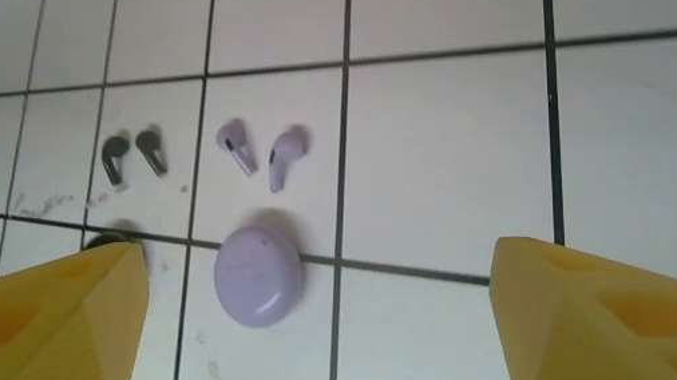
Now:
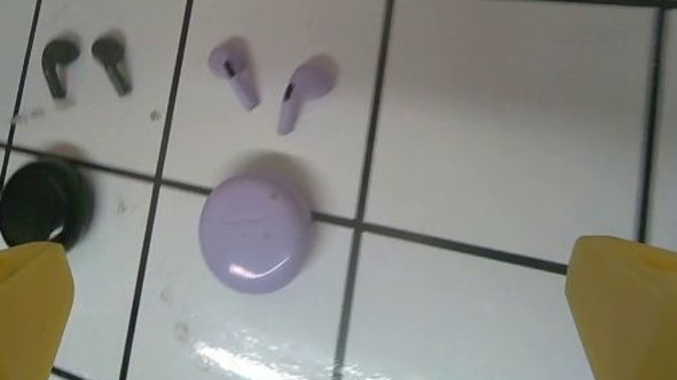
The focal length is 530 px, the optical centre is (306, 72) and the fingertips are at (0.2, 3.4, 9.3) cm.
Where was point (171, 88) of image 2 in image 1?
[195, 166]
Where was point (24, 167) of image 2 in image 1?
[95, 239]
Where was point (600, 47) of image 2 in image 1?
[507, 87]
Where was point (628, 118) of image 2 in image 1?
[536, 143]
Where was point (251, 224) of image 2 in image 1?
[249, 268]
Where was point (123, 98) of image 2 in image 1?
[161, 178]
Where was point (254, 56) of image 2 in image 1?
[251, 132]
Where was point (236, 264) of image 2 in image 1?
[241, 302]
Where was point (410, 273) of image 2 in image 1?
[379, 300]
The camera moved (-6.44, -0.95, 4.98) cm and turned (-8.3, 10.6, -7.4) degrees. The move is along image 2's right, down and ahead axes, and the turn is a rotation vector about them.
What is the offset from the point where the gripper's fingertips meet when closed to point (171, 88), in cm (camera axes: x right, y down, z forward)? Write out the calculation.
Same point in image 1: (195, 166)
Lens distortion: small
Corrected for the turn = (195, 166) rotated by (8.3, -10.6, 7.4) degrees = (83, 69)
Parallax in x = 83 - 171 = -88 px
Pixels from centre = 83 - 306 = -223 px
Depth = (focal length * move right - pixels from centre * move ahead) / parallax = (530 * (-6.44) - (-223) * 4.98) / (-88) = (-3413.2 - (-1110.54)) / (-88) = -2302.66 / (-88) = 26.2 cm
Right of the camera = (x - centre x) * depth / focal length = (171 - 306) * 26.2 / 530 = -6.7 cm
Down from the camera = (y - centre y) * depth / focal length = (88 - 72) * 26.2 / 530 = 0.8 cm
Offset = (right, down, depth) - fingertips = (-6.7, 0.8, 26.2) - (0.2, 3.4, 9.3) = (-6.9, -2.6, 16.9) cm
Between the fingers? no
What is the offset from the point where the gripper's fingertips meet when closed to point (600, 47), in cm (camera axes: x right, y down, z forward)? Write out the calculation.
Same point in image 1: (507, 87)
Lens distortion: small
Corrected for the turn = (507, 87) rotated by (8.3, -10.6, 7.4) degrees = (403, 30)
Parallax in x = 403 - 600 = -197 px
Pixels from centre = 403 - 306 = 97 px
Depth = (focal length * move right - pixels from centre * move ahead) / parallax = (530 * (-6.44) - 97 * 4.98) / (-197) = (-3413.2 - 483.06) / (-197) = -3896.26 / (-197) = 19.8 cm
Right of the camera = (x - centre x) * depth / focal length = (600 - 306) * 19.8 / 530 = 11.0 cm
Down from the camera = (y - centre y) * depth / focal length = (47 - 72) * 19.8 / 530 = -0.9 cm
Offset = (right, down, depth) - fingertips = (11.0, -0.9, 19.8) - (0.2, 3.4, 9.3) = (10.8, -4.3, 10.5) cm
Between the fingers? no
